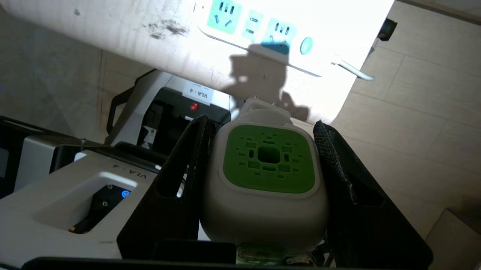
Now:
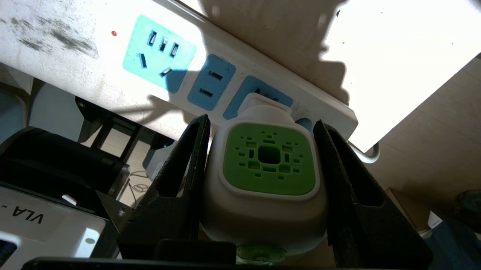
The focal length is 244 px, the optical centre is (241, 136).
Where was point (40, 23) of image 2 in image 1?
[161, 23]
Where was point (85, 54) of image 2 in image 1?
[182, 35]
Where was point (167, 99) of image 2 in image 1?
[228, 44]
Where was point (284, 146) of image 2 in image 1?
on the gripper
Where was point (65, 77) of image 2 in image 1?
[170, 53]
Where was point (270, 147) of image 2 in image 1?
on the gripper
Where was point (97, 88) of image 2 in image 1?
[187, 56]
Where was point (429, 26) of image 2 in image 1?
out of view
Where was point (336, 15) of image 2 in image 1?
out of view
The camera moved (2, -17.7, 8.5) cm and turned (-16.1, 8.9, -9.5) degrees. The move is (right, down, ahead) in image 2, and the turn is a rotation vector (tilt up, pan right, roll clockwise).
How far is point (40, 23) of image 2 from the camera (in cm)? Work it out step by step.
Same point in image 1: (161, 23)
Lens distortion: small
Without the rotation = (161, 23) rotated by (16.1, -8.9, 9.5) degrees = (126, -109)
Shift in y = -109 - 23 = -132 px
Pixels from centre = -109 - 136 = -245 px
Depth = (focal length * move down - pixels from centre * move ahead) / shift = (244 * (-17.7) - (-245) * 8.5) / (-132) = (-4318.8 - (-2082.5)) / (-132) = -2236.3 / (-132) = 16.9 cm
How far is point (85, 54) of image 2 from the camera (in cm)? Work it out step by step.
Same point in image 1: (182, 35)
Lens distortion: small
Without the rotation = (182, 35) rotated by (16.1, -8.9, 9.5) degrees = (153, -82)
Shift in y = -82 - 54 = -136 px
Pixels from centre = -82 - 136 = -218 px
Depth = (focal length * move down - pixels from centre * move ahead) / shift = (244 * (-17.7) - (-218) * 8.5) / (-136) = (-4318.8 - (-1853)) / (-136) = -2465.8 / (-136) = 18.1 cm
